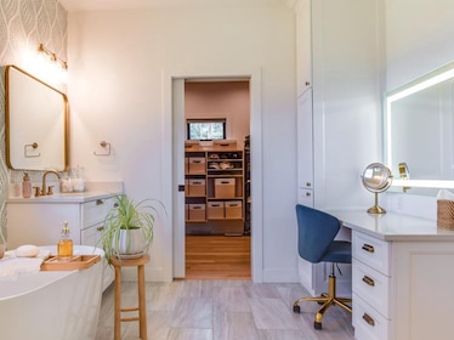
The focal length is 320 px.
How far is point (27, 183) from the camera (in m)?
2.424
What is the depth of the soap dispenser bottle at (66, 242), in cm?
170.6
